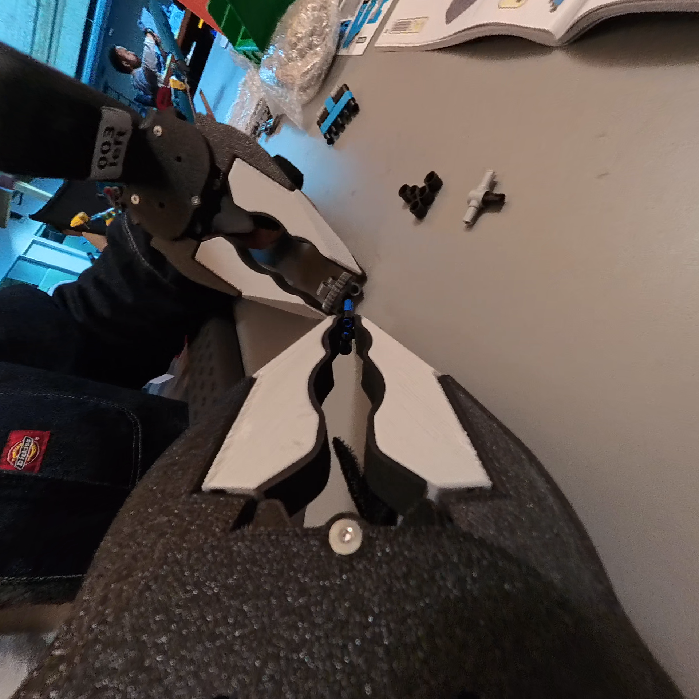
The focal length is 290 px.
**Question:** depth of point [458, 18] relative to point [320, 486], how much more
A) 19.5 centimetres B) 4.9 centimetres C) 2.4 centimetres D) 9.8 centimetres
**Answer:** D

**Question:** I want to know how far point [52, 331] is from the camera.
A) 6.2 centimetres B) 31.9 centimetres C) 10.7 centimetres D) 18.5 centimetres
**Answer:** B

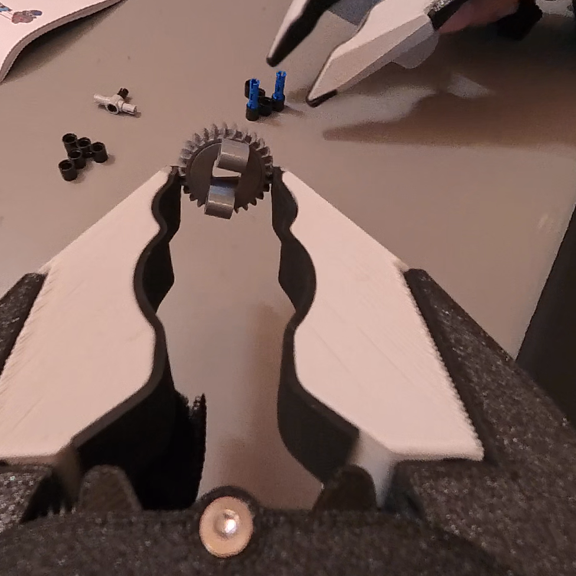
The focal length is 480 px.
**Question:** depth of point [508, 288] relative to point [111, 233], how much more
A) 12.2 centimetres B) 3.7 centimetres C) 6.7 centimetres
**Answer:** A

**Question:** I want to know how far point [448, 317] is from the camera.
A) 13.6 centimetres B) 8.9 centimetres C) 5.9 centimetres
**Answer:** B

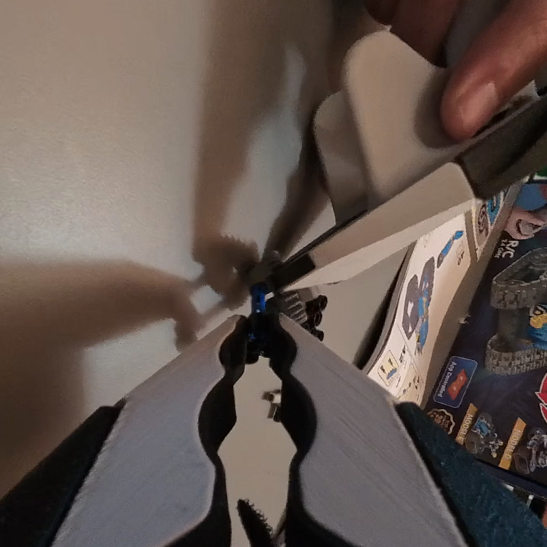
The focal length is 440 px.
**Question:** depth of point [262, 12] relative to point [349, 438], how much more
A) 8.2 centimetres B) 4.6 centimetres
**Answer:** A

**Question:** I want to know how far point [159, 3] is from the camera.
A) 8.7 centimetres B) 13.3 centimetres
**Answer:** B

